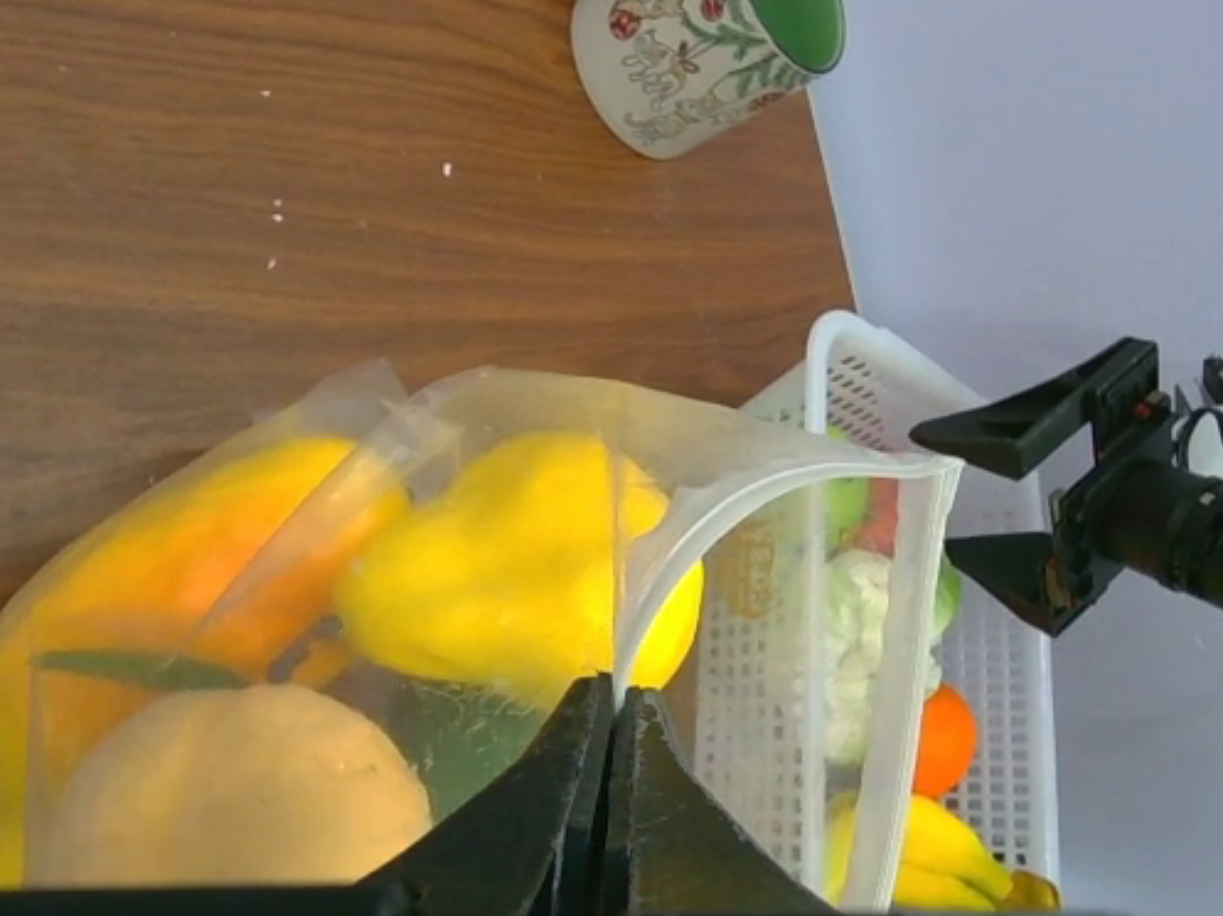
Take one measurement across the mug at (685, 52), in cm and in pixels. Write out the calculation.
True size ≈ 14.0 cm
Opposite edges: (574, 52), (840, 52)
Size in the image = 840 - 574 = 266 px
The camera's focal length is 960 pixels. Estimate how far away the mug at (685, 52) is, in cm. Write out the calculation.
Distance from the camera = focal length * true size / size in the image = 960 * 14.0 / 266 = 50.5 cm
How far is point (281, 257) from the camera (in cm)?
37.5
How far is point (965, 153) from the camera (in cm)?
69.3
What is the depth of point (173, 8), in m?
0.355
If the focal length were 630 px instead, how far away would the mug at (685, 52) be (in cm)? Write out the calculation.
Distance from the camera = focal length * true size / size in the image = 630 * 14.0 / 266 = 33.2 cm
